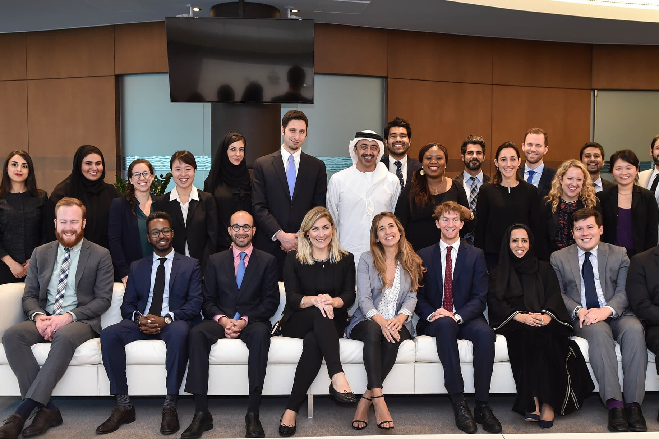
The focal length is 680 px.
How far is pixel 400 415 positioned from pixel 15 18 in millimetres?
5888

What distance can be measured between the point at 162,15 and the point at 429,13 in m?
2.81

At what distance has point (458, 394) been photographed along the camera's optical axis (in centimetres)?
422

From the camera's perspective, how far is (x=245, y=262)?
4.63 m

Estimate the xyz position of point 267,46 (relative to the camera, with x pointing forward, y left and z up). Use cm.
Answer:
(681, 60, 170)

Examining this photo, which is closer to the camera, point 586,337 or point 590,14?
point 586,337

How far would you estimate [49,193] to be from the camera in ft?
27.0

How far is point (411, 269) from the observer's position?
14.9 feet

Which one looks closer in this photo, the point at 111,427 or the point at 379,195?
the point at 111,427

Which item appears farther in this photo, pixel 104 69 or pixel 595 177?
pixel 104 69

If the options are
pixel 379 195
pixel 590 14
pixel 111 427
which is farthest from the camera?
pixel 590 14

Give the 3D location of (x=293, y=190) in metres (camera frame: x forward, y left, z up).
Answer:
(5.25, 0.28, 0.22)

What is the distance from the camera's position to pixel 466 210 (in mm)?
4689

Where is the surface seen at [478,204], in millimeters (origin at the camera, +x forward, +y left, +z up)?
(5136, -1134, 114)

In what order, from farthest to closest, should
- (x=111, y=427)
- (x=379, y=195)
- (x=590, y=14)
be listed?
(x=590, y=14), (x=379, y=195), (x=111, y=427)

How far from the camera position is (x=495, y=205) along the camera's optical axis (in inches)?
198

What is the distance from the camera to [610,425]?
4060 millimetres

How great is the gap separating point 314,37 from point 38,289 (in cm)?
431

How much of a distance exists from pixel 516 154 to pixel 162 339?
9.26 feet

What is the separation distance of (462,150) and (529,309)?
4.85 ft

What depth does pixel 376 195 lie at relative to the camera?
5029 millimetres

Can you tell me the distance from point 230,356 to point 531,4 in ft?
15.4

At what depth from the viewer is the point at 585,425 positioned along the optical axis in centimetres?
415
